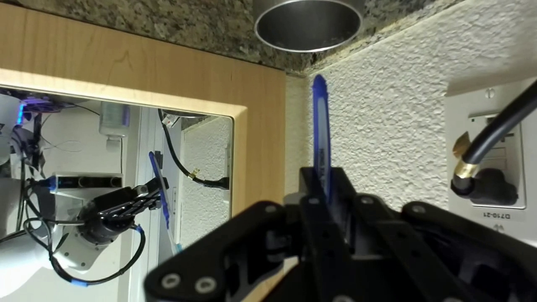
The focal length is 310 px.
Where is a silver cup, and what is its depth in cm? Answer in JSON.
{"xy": [308, 24], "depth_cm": 27.1}
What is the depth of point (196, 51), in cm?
33.3
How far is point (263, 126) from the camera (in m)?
0.360
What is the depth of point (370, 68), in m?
0.339
